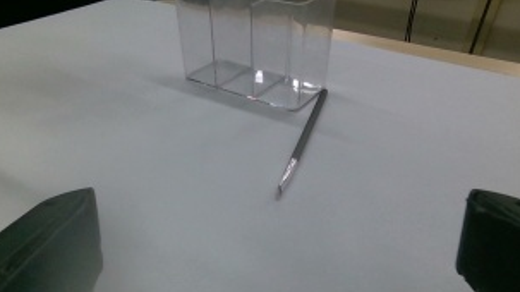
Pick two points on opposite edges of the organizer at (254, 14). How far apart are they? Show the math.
True size ≈ 13.2 cm
Edges: (181, 40), (330, 40)
Size in pixels = 330 − 181 = 149 px
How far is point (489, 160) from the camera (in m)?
0.25
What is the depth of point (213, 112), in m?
0.31
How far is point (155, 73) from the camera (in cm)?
37.8
